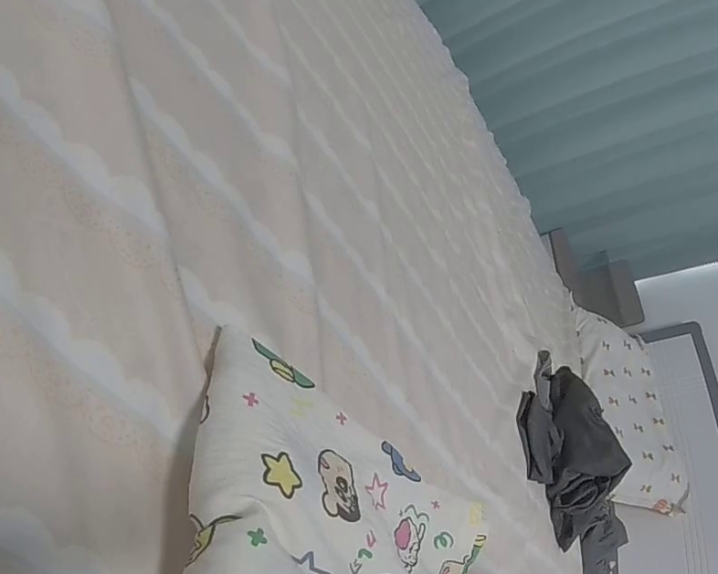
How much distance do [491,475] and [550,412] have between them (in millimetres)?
340

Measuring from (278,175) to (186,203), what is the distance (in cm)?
9.6

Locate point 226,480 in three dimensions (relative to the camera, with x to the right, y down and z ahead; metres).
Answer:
(-0.055, 0.078, 0.178)

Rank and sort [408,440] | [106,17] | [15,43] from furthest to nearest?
[408,440] > [106,17] > [15,43]

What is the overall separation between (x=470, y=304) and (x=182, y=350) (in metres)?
0.481

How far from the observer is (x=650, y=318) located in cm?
177.9

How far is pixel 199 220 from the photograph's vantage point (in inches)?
10.25

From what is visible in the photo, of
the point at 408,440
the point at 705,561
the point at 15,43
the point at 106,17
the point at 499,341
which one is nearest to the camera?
the point at 15,43

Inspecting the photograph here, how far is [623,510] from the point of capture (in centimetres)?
131.3

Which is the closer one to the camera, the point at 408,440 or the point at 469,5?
the point at 408,440

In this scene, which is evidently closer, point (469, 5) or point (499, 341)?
point (499, 341)

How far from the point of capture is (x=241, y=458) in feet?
0.616

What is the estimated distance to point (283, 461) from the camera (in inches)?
7.83

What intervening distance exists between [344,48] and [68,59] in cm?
40.0

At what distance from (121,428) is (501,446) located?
20.16 inches

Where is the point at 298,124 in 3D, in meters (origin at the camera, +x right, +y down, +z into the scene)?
(-0.048, -0.135, 0.392)

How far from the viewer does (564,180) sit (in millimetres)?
1701

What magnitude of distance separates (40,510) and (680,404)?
6.058 ft

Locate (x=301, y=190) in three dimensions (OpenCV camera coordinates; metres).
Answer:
(-0.042, -0.073, 0.357)

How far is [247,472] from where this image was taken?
18.4 cm

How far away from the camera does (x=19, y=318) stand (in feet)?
0.513

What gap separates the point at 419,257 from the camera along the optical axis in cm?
52.7

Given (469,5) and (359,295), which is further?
(469,5)
